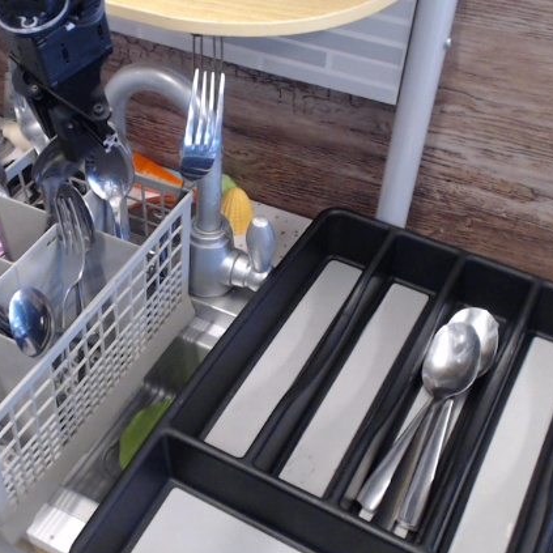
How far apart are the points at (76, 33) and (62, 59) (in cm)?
1.7
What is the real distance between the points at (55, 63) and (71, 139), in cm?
4.9
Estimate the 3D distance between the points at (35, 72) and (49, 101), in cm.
4.6
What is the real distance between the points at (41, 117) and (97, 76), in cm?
6.5
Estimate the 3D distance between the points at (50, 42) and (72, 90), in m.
0.032
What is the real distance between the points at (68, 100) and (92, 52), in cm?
3.2
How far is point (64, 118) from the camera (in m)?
0.464
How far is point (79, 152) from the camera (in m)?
0.507
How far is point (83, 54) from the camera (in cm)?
45.3
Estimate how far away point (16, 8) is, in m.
0.412
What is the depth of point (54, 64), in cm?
44.3
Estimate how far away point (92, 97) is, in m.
0.451
